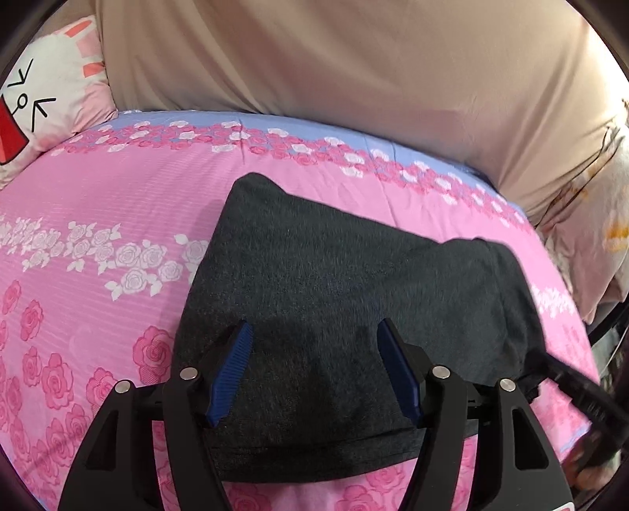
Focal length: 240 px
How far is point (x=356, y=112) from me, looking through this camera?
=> I'd say 0.403 metres.
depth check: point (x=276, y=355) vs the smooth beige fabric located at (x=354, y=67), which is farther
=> I think the smooth beige fabric located at (x=354, y=67).
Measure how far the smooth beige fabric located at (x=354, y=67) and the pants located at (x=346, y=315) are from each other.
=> Around 0.402 metres, point to point.
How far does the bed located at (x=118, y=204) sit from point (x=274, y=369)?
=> They're about 0.229 metres apart.
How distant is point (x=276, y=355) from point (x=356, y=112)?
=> I get 0.457 metres.
